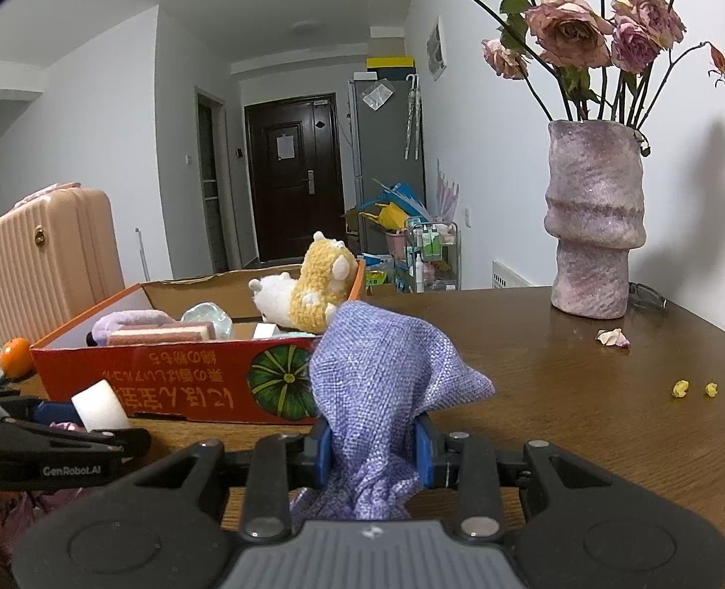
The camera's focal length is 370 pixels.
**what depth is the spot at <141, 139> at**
2.22 m.

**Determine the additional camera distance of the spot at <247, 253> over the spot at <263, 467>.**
4.33 m.

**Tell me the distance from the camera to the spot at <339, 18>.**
2.90 m.

